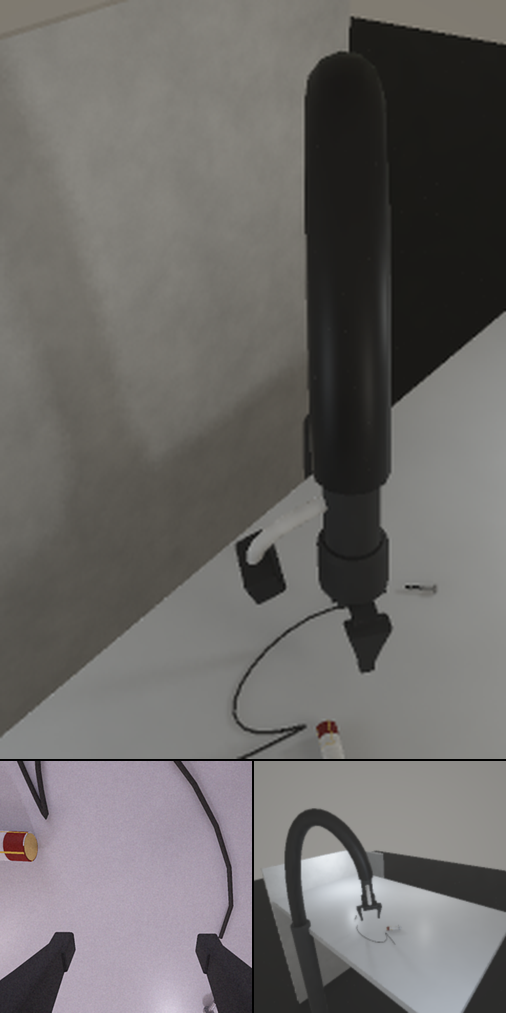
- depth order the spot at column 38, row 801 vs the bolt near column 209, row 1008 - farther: The bolt near column 209, row 1008.
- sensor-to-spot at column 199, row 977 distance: 184 millimetres.
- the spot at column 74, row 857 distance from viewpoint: 148 millimetres.
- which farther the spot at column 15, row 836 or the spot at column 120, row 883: The spot at column 120, row 883.
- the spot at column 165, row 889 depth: 153 millimetres.
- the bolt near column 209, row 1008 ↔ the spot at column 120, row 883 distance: 137 millimetres.
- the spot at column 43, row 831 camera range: 143 millimetres.
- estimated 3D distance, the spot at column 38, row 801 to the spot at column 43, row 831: 19 millimetres.
